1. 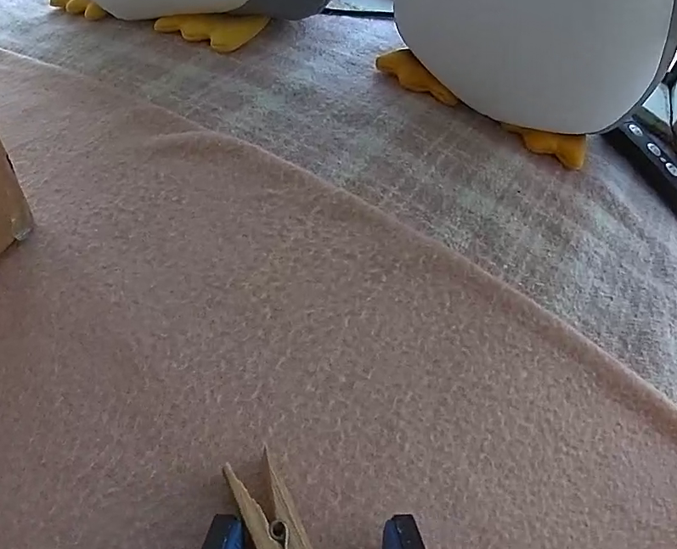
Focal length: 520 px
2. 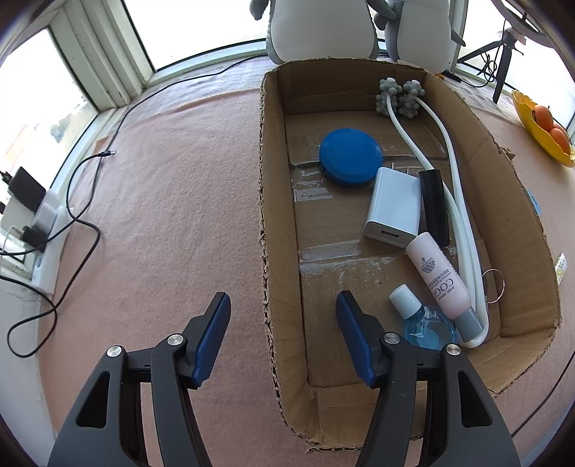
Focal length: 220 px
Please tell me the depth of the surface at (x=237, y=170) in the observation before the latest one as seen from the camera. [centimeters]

18.6 centimetres

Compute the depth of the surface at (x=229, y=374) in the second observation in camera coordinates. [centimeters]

12.0 centimetres

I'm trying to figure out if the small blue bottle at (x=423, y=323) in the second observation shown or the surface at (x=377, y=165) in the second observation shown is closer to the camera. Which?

the small blue bottle at (x=423, y=323) in the second observation shown

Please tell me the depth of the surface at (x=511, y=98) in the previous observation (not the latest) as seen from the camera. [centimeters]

20.9 centimetres

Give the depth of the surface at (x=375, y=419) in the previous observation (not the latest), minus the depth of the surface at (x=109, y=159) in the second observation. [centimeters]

-10.4 centimetres

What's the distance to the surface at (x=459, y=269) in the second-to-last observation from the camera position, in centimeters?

17.1 centimetres

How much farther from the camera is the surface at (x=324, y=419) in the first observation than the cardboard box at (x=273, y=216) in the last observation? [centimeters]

3.3 centimetres

